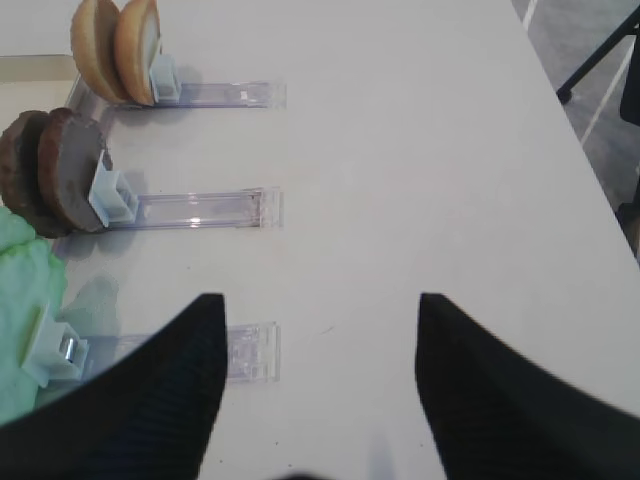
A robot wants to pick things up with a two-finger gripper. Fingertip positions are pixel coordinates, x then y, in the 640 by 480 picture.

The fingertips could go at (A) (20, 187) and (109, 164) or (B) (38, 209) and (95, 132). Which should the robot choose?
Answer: A

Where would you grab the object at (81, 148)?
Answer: [[15, 195], [118, 144]]

